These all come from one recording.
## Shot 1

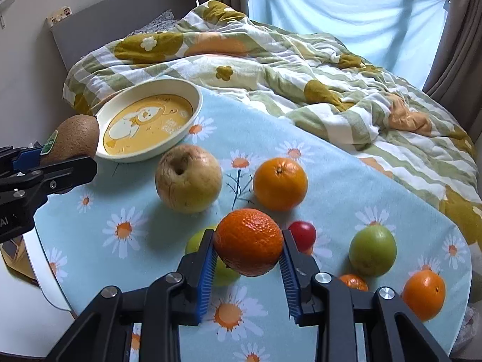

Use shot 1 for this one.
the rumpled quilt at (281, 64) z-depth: 766 millimetres
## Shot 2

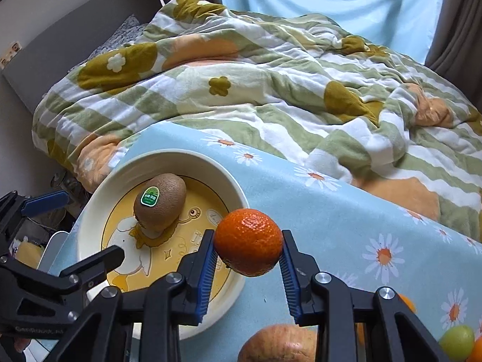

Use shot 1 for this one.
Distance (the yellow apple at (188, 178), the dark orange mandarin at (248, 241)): 118 millimetres
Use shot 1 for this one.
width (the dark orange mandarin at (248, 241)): 34 millimetres
